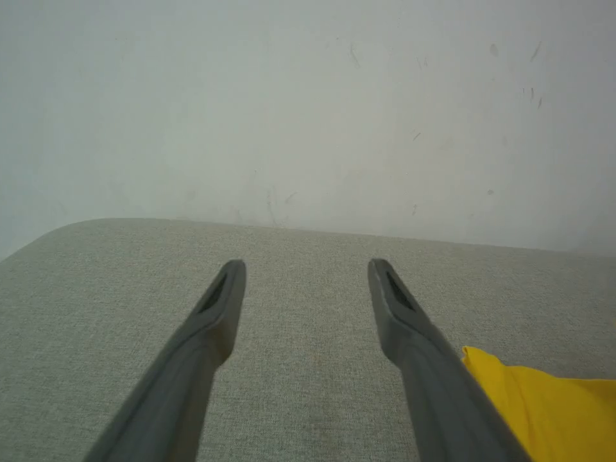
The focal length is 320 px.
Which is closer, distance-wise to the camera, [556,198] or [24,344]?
[24,344]

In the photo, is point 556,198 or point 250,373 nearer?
point 250,373

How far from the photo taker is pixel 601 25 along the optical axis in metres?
0.404

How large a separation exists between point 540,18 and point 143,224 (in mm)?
625

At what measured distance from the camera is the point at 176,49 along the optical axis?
0.462 metres

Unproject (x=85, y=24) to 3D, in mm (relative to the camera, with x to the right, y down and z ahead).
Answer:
(-329, -305, 451)

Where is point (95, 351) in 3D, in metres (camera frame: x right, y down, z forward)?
(-0.160, 0.091, 0.240)

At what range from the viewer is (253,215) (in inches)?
23.55

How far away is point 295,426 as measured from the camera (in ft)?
0.631

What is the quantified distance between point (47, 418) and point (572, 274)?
1.637 ft

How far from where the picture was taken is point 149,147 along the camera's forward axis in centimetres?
54.3

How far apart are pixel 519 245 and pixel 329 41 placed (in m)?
0.504

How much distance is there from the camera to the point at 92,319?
0.270m

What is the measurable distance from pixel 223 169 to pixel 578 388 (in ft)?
1.735

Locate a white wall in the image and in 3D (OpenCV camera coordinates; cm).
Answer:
(320, 96), at (1.9, -20.8, 48.2)

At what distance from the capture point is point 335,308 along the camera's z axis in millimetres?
285

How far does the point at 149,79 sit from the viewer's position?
486 mm

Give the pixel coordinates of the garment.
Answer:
(584, 404)

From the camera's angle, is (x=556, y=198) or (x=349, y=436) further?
(x=556, y=198)
